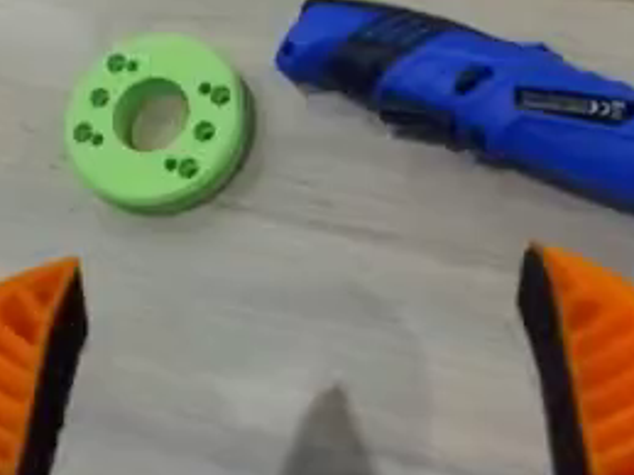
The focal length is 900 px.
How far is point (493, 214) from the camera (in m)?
0.396
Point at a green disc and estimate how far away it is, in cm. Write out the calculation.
Pixel: (157, 179)
Edges: (94, 190), (224, 60)
Span in the image = √((224 - 94)² + (190 - 60)²) = 184 px
Physical span ≈ 8.6 cm
Depth = focal length × physical span / span in the image = 900 × 8.6 / 184 = 42.1 cm
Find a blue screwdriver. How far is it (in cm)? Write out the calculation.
Pixel: (473, 91)
Edges: (530, 172), (568, 63)
Span in the image = √((568 - 530)² + (172 - 63)²) = 115 px
Physical span ≈ 4.7 cm
Depth = focal length × physical span / span in the image = 900 × 4.7 / 115 = 36.8 cm
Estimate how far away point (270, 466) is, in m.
0.384
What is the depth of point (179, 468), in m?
0.392
